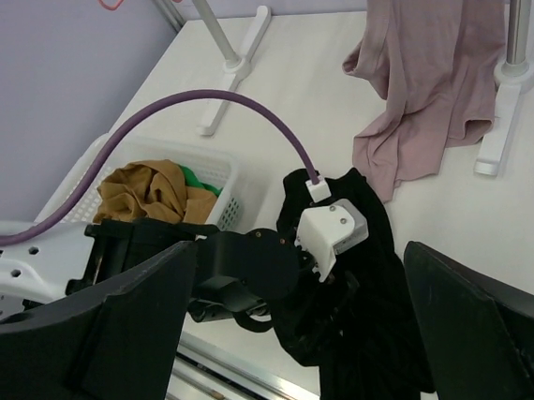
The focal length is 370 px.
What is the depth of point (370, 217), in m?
0.509
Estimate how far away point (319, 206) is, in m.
0.359
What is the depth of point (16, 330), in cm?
6.4
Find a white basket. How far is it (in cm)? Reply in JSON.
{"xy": [215, 168], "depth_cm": 57.3}
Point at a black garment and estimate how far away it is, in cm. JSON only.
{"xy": [373, 366], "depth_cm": 42.8}
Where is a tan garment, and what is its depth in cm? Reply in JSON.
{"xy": [146, 188], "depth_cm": 57.1}
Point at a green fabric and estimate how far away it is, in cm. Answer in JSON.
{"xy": [192, 182], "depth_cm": 58.8}
